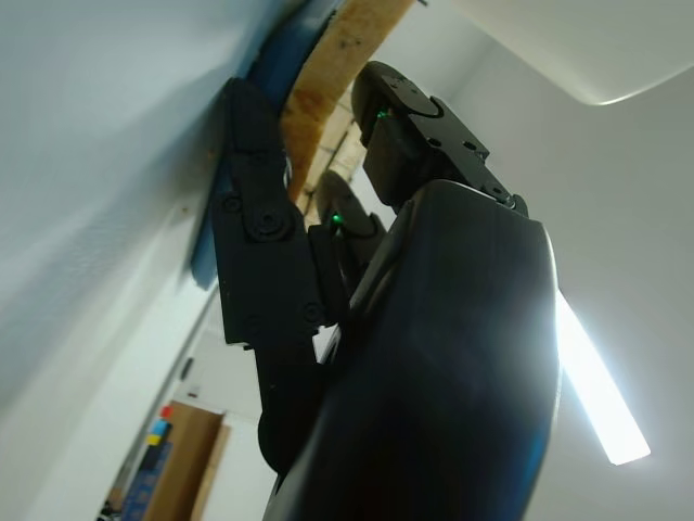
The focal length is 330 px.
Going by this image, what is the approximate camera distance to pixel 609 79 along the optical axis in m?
0.167

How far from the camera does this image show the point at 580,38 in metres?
0.156

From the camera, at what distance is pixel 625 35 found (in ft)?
0.481

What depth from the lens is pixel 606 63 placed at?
0.527ft

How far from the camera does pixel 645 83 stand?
0.526 feet

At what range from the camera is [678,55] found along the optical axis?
0.143m

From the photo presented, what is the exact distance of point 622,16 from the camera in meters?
0.140

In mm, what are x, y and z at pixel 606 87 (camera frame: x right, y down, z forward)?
(144, -90, 171)

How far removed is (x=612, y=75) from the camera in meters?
0.165

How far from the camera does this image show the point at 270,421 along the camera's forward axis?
2.70 inches
